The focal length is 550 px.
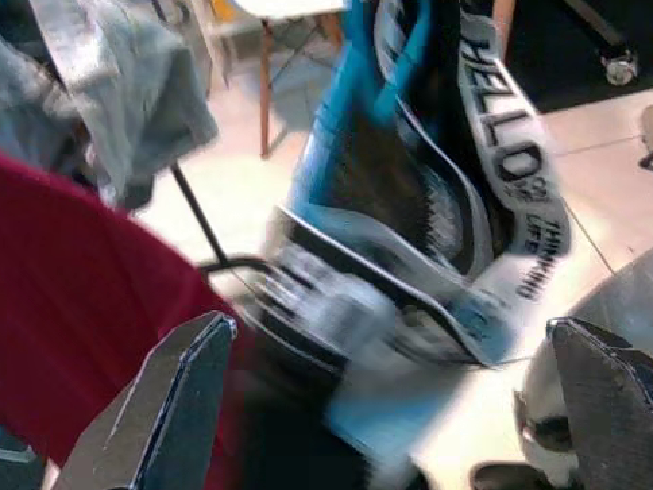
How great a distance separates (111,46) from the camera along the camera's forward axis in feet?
1.968

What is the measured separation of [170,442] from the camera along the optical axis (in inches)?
2.97

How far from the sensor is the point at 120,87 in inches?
23.95

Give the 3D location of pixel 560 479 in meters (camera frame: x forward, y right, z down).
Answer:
(0.711, 0.315, 0.316)

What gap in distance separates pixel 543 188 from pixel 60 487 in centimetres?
24.4

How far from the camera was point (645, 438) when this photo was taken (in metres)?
0.073

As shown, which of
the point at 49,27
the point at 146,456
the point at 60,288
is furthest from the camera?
the point at 49,27

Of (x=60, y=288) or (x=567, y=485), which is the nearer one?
(x=60, y=288)

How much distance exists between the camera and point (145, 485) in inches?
2.66

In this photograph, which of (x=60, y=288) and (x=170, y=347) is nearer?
(x=170, y=347)

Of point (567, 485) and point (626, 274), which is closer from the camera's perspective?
point (626, 274)

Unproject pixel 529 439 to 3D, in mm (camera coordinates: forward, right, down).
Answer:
(595, 227, 217)

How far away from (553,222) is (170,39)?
0.553 meters

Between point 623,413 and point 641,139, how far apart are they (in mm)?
1511

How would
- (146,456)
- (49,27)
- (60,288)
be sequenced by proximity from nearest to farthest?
(146,456)
(60,288)
(49,27)

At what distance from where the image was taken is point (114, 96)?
0.605m

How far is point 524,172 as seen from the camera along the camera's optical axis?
25.8 centimetres

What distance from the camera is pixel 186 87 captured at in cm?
71.7

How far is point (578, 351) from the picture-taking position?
0.329ft

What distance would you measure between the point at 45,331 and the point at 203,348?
0.358 m

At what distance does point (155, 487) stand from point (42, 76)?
60.1 cm

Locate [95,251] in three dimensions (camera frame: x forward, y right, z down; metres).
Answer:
(0.383, -0.157, 0.005)

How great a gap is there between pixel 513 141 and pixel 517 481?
0.692 m
